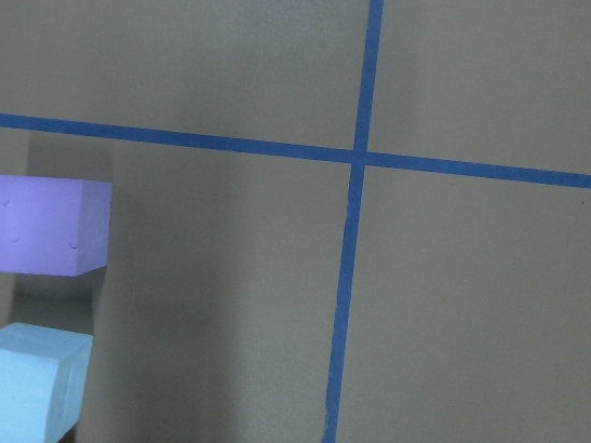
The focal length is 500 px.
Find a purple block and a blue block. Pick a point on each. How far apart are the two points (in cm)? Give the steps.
Purple block: at (43, 225), depth ≈ 30.2 cm
Blue block: at (19, 397), depth ≈ 28.4 cm
Offset across the image ≈ 9.7 cm
Depth offset = 30.2 - 28.4 = 1.8 cm
Distance = √(offset across the image² + depth offset²) = √(9.7² + 1.8²) = 9.9 cm
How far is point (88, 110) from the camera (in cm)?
36.5
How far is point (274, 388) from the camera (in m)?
0.359
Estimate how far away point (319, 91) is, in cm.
36.2
